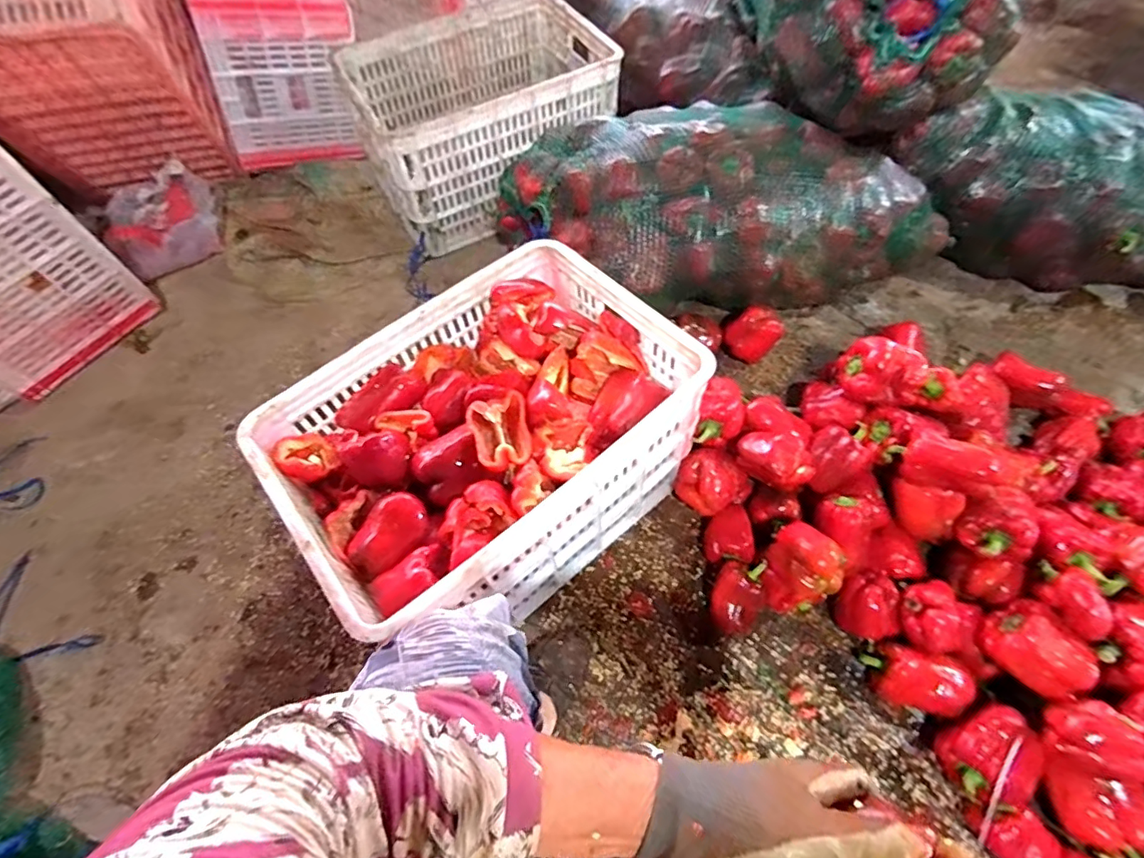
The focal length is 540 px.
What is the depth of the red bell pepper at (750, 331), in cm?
97.8
